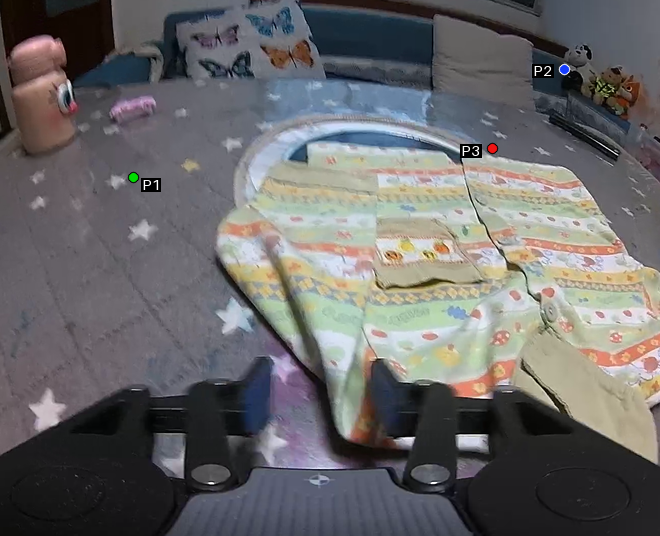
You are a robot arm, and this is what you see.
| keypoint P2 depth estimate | 66.5 inches. |
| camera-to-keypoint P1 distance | 12.6 inches. |
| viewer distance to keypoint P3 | 17.5 inches. |
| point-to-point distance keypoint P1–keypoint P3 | 16.9 inches. |
